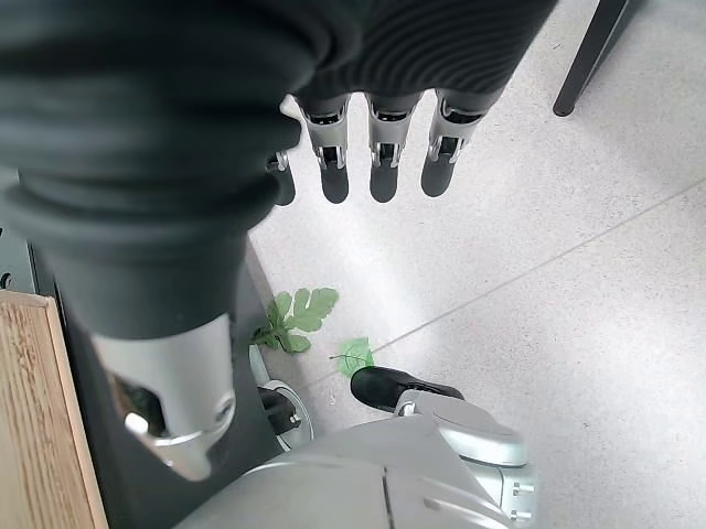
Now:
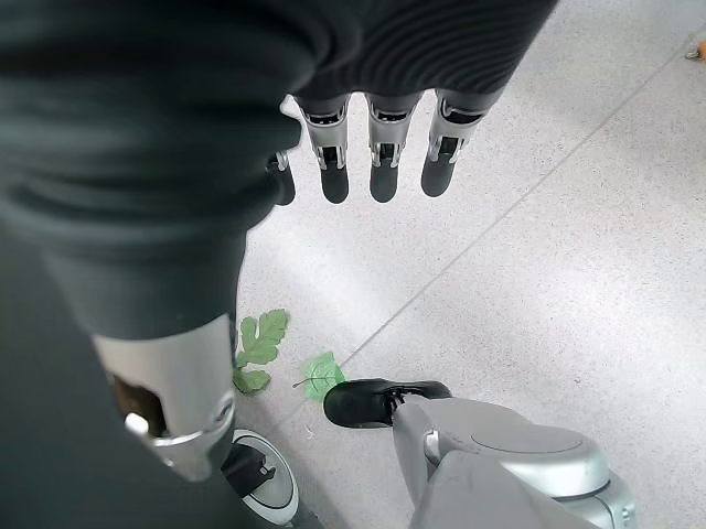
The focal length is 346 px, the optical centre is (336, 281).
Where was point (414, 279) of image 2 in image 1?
[458, 293]
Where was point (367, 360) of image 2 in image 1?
[397, 354]
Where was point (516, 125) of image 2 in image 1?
[599, 172]
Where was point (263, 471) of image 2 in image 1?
[292, 419]
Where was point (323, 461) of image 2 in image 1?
[338, 426]
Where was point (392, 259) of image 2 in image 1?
[443, 270]
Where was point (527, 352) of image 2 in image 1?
[546, 386]
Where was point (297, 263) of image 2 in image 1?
[356, 253]
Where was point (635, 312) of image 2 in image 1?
[662, 378]
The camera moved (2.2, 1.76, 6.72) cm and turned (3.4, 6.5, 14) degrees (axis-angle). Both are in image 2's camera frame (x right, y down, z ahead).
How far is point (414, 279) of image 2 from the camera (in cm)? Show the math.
In image 1: (458, 293)
Lens distortion: small
With the camera's turn undone = (458, 293) rotated by (-3.4, -6.5, -14) degrees = (418, 288)
Disparity in y = 288 − 279 = 9 px, too small to triangulate
Depth by eye ≈ 56.9 cm
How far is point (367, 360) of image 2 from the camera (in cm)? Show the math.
In image 1: (397, 354)
Lens distortion: small
With the camera's turn undone = (397, 354) rotated by (-3.4, -6.5, -14) degrees = (376, 362)
Disparity in x = 376 − 367 = 9 px, too small to triangulate
Depth by eye ≈ 55.9 cm
